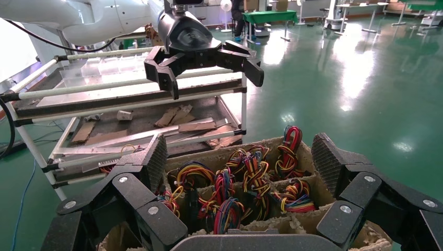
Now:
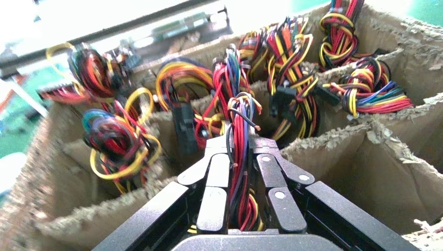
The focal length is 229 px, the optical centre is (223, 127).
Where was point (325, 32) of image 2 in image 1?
[280, 152]
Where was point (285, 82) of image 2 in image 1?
[252, 186]
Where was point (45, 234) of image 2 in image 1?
out of view
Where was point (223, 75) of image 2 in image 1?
[221, 182]
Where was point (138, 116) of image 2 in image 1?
[163, 193]
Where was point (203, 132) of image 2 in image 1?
[202, 208]
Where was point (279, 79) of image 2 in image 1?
[249, 184]
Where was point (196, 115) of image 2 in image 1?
[199, 198]
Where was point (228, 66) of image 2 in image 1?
[223, 178]
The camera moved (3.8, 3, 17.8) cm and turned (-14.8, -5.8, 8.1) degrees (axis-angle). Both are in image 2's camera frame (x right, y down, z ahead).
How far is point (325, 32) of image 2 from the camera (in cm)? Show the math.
Match in image 1: (280, 152)
Lens distortion: small
Corrected for the turn = (280, 152) rotated by (14.8, 5.8, -8.1) degrees = (305, 82)
Parallax in y = 82 - 32 = 50 px
Pixels from centre = 82 - 127 = -45 px
Depth = (focal length * move down - pixels from centre * move ahead) / parallax = (229 * 3 - (-45) * 17.8) / 50 = (687 - (-801)) / 50 = 1488 / 50 = 29.8 cm
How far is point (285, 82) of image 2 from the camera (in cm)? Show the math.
Match in image 1: (252, 186)
Lens distortion: small
Corrected for the turn = (252, 186) rotated by (14.8, 5.8, -8.1) degrees = (279, 120)
Parallax in y = 120 - 82 = 38 px
Pixels from centre = 120 - 127 = -7 px
Depth = (focal length * move down - pixels from centre * move ahead) / parallax = (229 * 3 - (-7) * 17.8) / 38 = (687 - (-124.6)) / 38 = 811.6 / 38 = 21.4 cm
